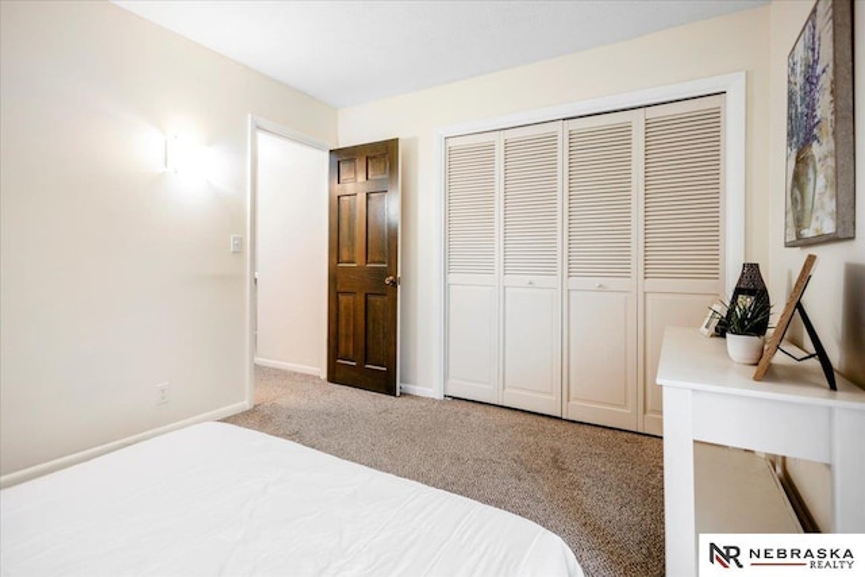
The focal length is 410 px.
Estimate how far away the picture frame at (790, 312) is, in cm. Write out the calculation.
Opposite edges: (816, 255), (755, 380)
Actual size ≈ 38.4 cm
Size in pixels = √((816 - 755)² + (380 - 255)²) = 139 px
Distance = focal length × actual size / size in pixels = 410 × 38.4 / 139 = 113.3 cm
